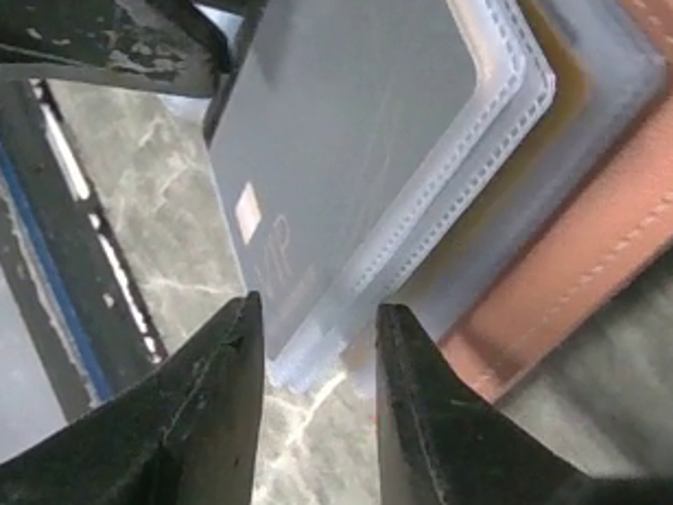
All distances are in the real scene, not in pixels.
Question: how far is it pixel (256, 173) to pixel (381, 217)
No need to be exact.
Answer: Best guess: 4 cm.

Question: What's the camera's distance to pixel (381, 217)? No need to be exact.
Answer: Approximately 14 cm.

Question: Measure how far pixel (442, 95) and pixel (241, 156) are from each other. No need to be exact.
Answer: My estimate is 6 cm.

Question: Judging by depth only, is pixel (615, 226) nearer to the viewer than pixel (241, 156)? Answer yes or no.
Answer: yes

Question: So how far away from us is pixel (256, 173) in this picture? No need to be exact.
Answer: It's 17 cm away.

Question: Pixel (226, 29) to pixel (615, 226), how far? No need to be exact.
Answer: Straight line: 9 cm.

